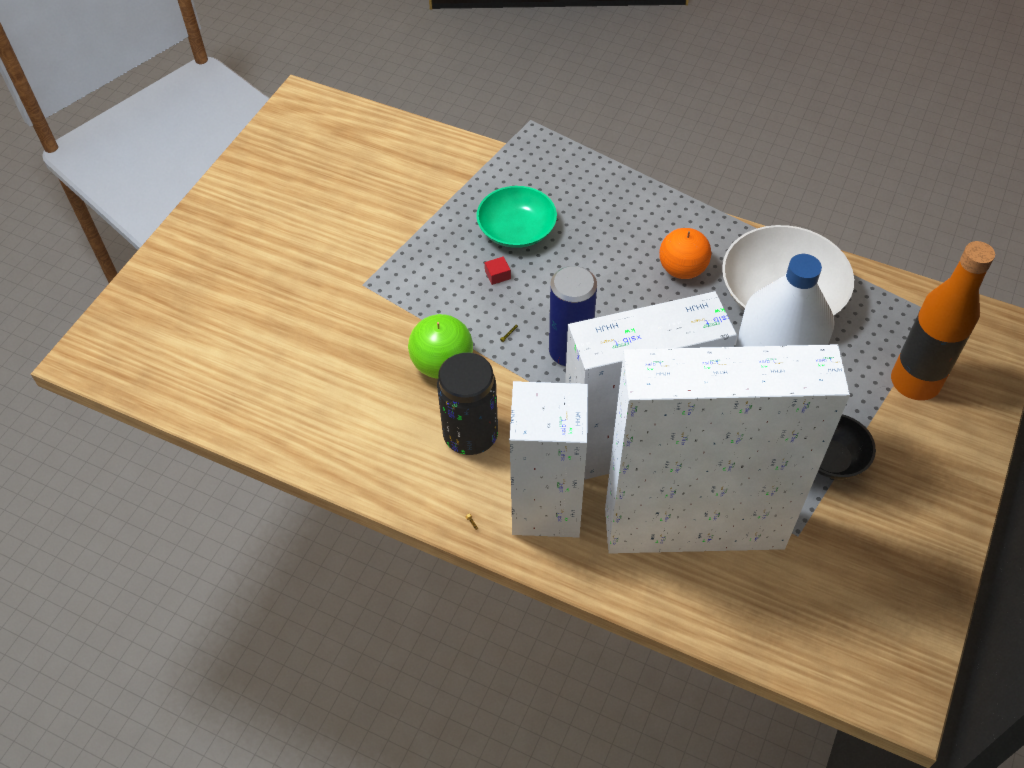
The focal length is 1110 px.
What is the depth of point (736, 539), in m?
1.193
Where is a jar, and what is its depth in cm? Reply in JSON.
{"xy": [468, 403], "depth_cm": 120.2}
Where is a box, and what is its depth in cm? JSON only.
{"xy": [719, 445], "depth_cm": 103.3}
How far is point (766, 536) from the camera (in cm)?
118.9
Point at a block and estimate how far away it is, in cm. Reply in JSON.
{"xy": [497, 270], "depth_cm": 142.3}
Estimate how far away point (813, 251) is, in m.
1.421
